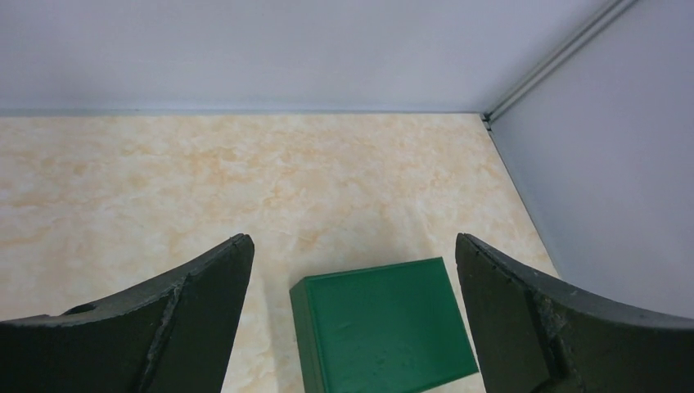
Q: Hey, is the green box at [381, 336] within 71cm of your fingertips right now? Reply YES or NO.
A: YES
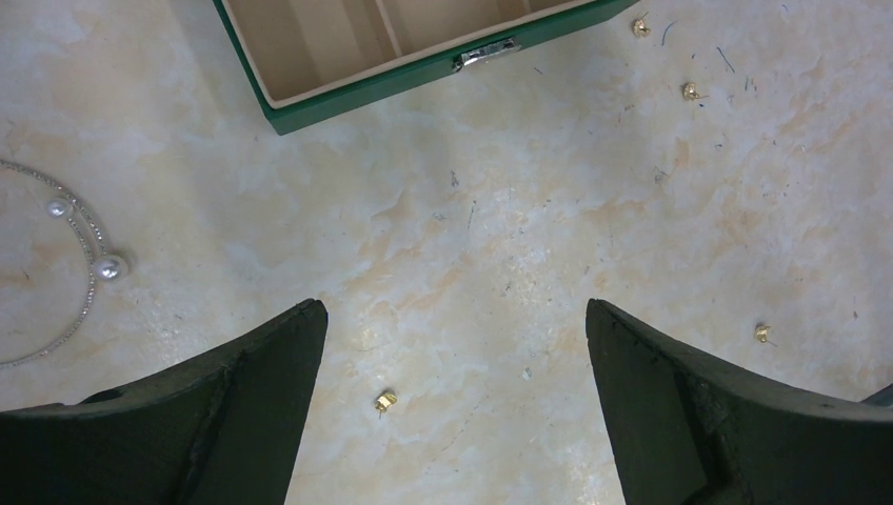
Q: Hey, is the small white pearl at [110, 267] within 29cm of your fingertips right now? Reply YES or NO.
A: YES
